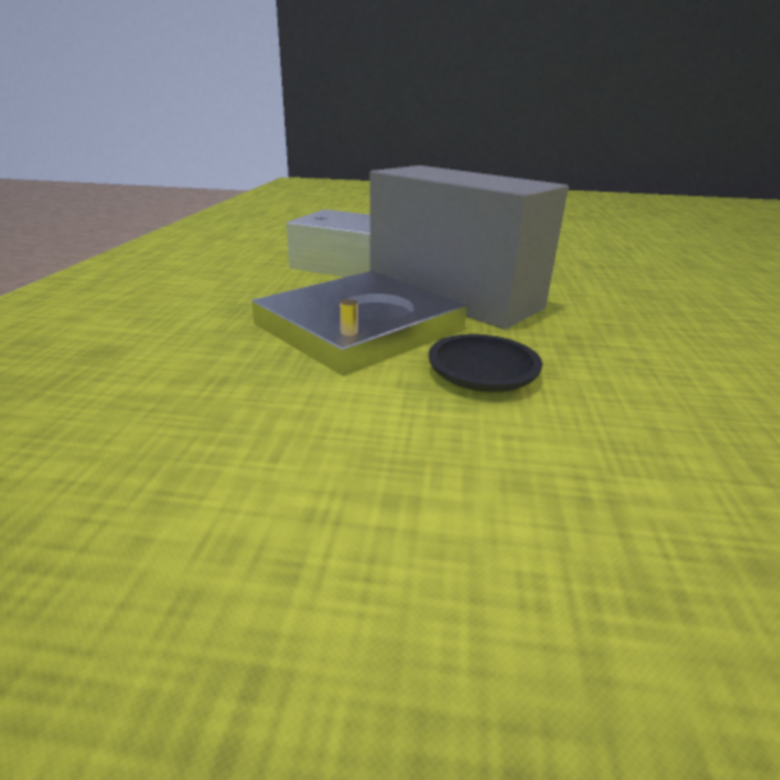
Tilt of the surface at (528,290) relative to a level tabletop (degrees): 90
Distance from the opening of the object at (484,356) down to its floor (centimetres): 0.7
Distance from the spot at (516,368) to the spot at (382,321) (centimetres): 7.0
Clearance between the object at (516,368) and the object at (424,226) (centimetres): 3.0
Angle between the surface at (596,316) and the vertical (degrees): 90
